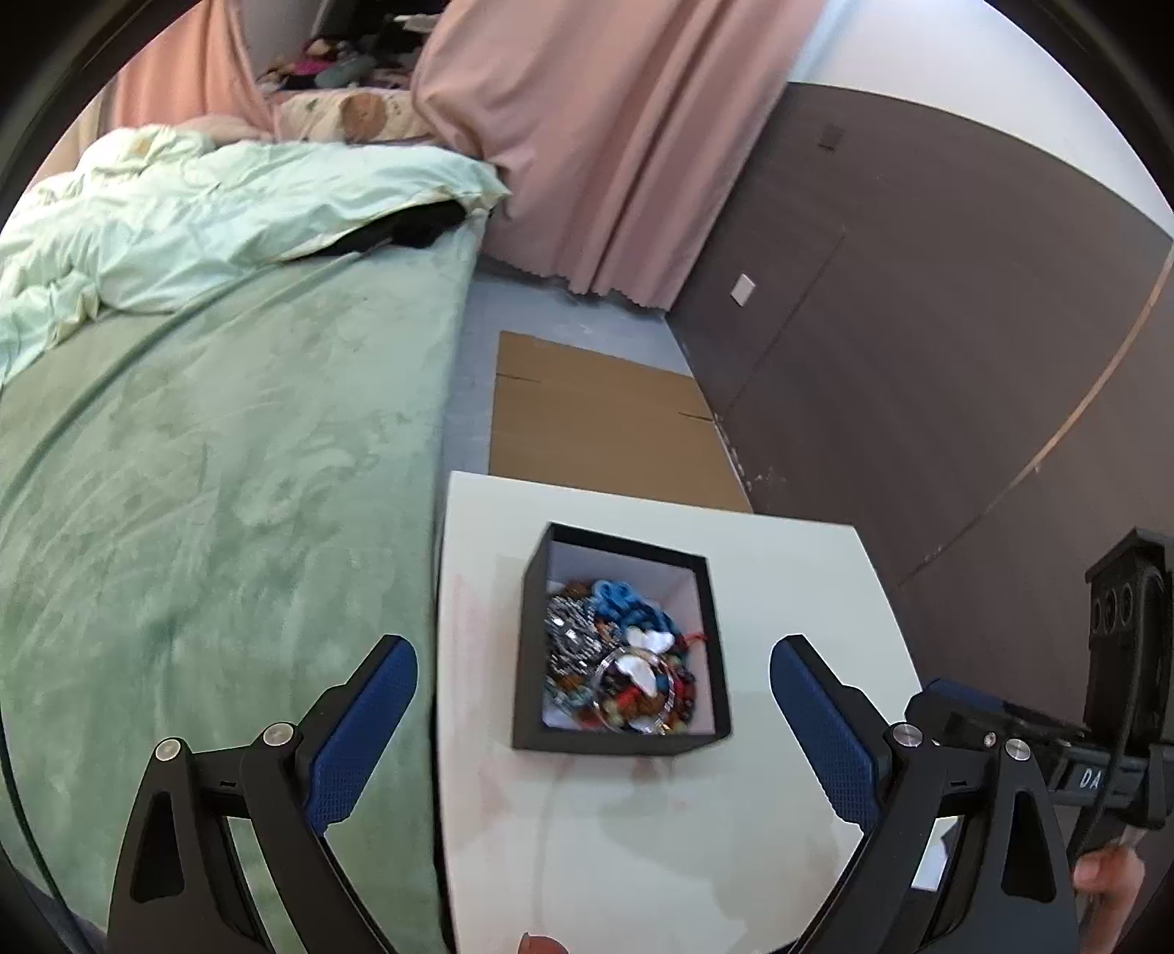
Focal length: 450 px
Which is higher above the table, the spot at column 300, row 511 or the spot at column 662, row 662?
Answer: The spot at column 662, row 662
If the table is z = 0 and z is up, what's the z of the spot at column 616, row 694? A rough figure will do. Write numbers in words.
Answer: Two centimetres
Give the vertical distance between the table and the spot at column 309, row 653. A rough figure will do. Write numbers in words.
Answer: Zero centimetres
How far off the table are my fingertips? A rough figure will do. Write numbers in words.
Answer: Thirteen centimetres
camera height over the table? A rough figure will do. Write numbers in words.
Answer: Twenty-five centimetres
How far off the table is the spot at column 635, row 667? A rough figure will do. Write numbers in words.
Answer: Three centimetres
